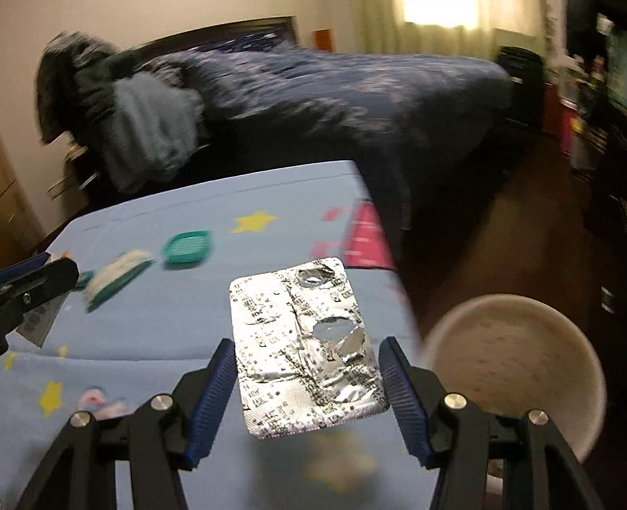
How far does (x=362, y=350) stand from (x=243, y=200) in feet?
1.003

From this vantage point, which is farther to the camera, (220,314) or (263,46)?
(263,46)

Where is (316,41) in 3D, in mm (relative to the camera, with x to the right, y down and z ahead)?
(41, -2336, 2658)

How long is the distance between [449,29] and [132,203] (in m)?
3.113

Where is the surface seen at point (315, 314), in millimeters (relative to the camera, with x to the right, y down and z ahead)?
(1, 26, 128)

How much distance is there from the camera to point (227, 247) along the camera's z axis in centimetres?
30.0

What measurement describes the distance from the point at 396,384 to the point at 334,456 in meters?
0.082

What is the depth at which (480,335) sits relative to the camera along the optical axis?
325 millimetres

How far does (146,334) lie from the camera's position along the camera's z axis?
22.0cm

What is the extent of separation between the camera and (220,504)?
0.116 metres

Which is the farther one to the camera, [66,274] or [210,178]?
[210,178]

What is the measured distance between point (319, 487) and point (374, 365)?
8.1 centimetres

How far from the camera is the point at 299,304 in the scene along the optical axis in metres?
0.132

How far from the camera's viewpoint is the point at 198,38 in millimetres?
1824

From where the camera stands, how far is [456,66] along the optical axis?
0.858 metres

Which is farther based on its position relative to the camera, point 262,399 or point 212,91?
point 212,91

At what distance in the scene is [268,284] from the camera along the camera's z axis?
0.456 ft
